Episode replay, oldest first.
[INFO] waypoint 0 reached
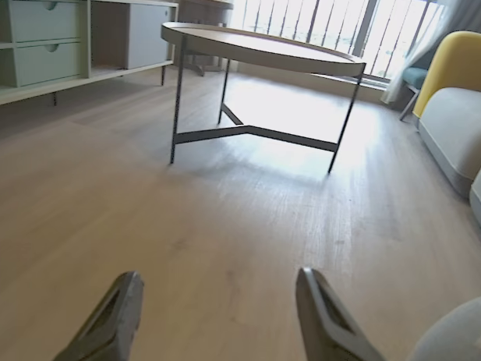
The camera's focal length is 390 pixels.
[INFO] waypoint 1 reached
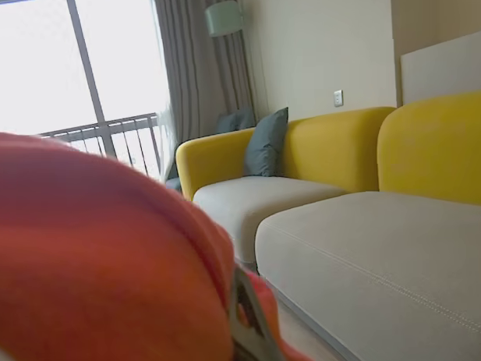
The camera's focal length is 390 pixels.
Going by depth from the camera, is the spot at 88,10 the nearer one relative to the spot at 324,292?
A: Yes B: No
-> B
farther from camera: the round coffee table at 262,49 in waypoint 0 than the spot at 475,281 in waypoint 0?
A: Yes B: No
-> A
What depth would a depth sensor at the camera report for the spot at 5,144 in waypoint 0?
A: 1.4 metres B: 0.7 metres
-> A
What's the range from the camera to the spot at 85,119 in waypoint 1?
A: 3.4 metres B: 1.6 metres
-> A
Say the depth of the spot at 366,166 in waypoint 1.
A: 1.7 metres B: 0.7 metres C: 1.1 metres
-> A
